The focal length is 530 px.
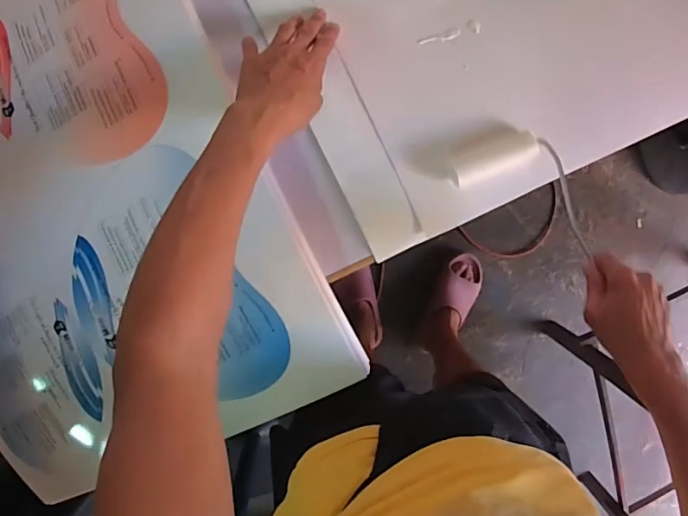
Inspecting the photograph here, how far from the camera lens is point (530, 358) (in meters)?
1.452

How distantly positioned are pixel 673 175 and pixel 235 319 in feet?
4.549

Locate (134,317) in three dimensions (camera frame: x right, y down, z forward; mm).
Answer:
(-141, 39, 338)

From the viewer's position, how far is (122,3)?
20.13 inches

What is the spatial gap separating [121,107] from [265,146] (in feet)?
0.685

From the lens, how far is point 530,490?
36.8 cm

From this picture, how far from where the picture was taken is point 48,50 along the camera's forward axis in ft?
1.684

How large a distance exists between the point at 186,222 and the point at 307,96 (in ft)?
0.606

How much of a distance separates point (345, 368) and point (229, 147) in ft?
0.986

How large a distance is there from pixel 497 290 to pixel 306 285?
0.937 m

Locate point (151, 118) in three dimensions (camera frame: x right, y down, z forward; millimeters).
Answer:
(-209, -152, 538)

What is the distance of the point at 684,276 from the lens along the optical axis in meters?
1.495

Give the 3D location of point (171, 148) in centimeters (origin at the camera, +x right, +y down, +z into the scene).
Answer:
(-18.6, -11.9, 54.7)

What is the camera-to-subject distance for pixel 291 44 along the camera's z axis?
0.506 metres

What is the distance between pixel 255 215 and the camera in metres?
0.571

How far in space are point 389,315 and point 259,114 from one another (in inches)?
42.16

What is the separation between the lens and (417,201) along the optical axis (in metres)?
0.600

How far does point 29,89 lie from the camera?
52.3cm
